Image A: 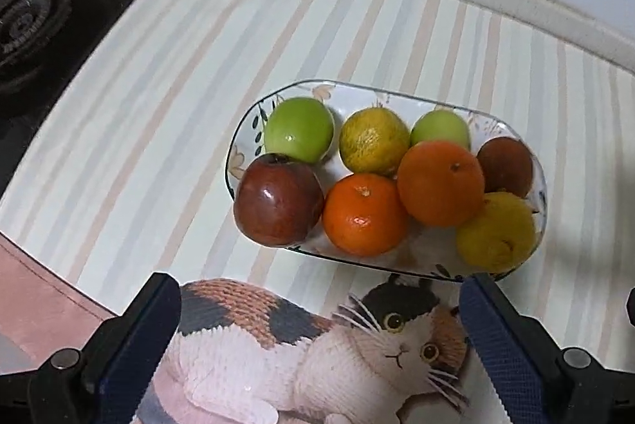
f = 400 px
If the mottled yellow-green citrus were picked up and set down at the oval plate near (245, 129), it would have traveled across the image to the left.
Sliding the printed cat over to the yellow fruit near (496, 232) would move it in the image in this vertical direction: up.
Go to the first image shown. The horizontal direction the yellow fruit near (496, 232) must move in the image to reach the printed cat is left.
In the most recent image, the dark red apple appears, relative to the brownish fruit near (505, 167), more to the left.
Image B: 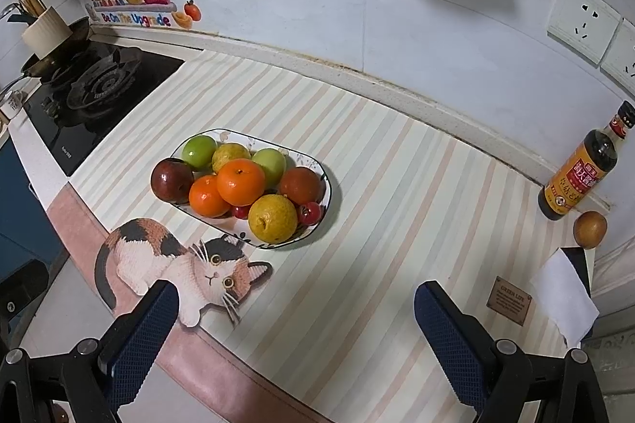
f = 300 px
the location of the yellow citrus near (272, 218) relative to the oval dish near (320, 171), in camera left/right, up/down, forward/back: 0.062 meters to the left, 0.062 meters down and 0.076 meters back
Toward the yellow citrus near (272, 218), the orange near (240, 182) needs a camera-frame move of 0.039 meters to the right, 0.043 meters down and 0.010 meters back.
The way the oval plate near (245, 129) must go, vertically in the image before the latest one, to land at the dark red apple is down.
